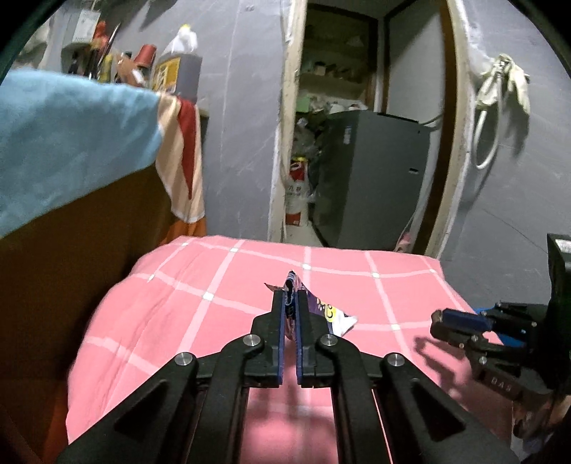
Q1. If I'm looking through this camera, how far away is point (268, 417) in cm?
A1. 12 cm

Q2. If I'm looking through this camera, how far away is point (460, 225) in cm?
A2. 75 cm

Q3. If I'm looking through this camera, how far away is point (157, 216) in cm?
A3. 33 cm

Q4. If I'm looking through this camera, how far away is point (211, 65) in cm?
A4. 46 cm

